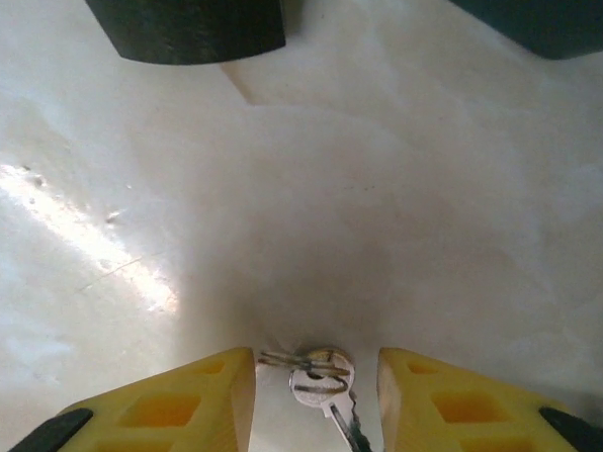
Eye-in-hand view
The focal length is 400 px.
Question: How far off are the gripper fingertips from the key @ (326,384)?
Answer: 0.9 centimeters

